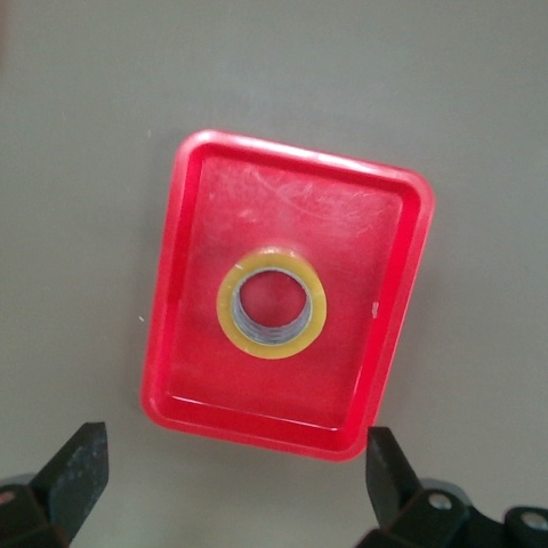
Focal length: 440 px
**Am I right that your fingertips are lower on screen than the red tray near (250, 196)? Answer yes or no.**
yes

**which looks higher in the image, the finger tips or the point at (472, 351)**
the point at (472, 351)

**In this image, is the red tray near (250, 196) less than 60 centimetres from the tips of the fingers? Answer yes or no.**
yes

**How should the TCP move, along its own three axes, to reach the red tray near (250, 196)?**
left 0.7 centimetres / up 10.8 centimetres / forward 32.8 centimetres

